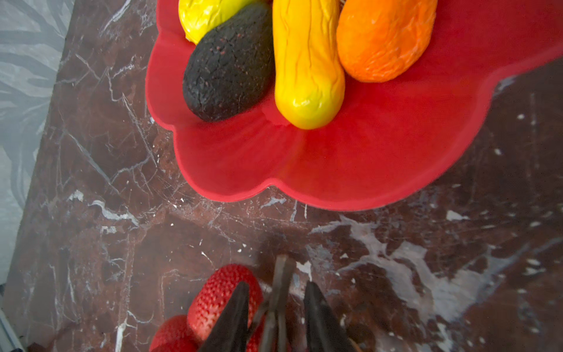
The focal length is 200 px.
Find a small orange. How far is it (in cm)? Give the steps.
Pixel: (384, 32)
Edge pixels: (337, 41), (429, 41)
Apparent size = 429 − 337 = 92 px
Physical size ≈ 4.5 cm
Depth = focal length × physical size / apparent size = 200 × 4.5 / 92 = 9.8 cm
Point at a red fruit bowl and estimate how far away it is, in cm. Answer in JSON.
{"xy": [405, 125], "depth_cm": 8.9}
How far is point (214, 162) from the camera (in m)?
0.131
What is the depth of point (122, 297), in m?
0.220
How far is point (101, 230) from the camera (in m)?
0.258
